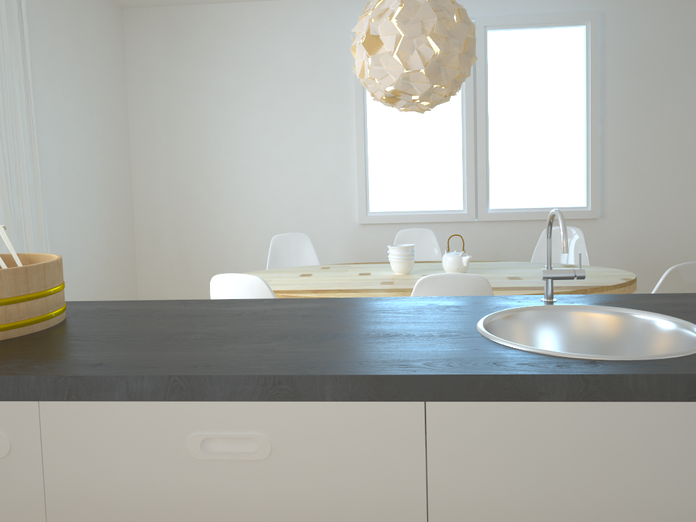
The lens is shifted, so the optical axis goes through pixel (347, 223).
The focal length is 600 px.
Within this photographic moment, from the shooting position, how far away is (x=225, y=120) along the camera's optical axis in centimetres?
491

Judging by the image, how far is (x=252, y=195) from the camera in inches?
194

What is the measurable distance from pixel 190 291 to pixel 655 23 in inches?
167

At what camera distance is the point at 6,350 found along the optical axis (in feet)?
3.57

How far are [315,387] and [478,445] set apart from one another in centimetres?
26

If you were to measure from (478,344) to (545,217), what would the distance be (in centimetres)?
392

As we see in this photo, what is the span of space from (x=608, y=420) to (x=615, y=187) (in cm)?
424

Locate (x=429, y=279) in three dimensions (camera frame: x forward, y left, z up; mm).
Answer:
(2159, -292, -203)

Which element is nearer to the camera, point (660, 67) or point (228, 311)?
point (228, 311)

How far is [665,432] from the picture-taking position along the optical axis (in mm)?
865

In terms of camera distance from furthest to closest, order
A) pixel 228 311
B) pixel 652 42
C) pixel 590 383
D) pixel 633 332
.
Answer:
pixel 652 42 → pixel 228 311 → pixel 633 332 → pixel 590 383

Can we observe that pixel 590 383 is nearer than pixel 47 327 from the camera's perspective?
Yes

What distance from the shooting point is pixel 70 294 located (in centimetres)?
403

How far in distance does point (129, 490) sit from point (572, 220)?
438 cm

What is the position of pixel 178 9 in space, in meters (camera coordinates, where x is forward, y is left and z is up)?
(4.88, 1.38, 1.73)

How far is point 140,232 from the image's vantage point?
5.04 metres

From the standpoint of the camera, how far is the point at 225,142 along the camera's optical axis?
194 inches

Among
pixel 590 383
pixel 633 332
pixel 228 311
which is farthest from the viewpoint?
pixel 228 311

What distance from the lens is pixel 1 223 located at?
317cm

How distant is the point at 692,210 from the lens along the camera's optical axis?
4.67 meters

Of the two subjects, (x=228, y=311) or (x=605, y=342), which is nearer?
(x=605, y=342)

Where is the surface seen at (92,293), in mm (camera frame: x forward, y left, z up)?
(4326, 1835, -510)

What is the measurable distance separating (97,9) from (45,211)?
1.68m
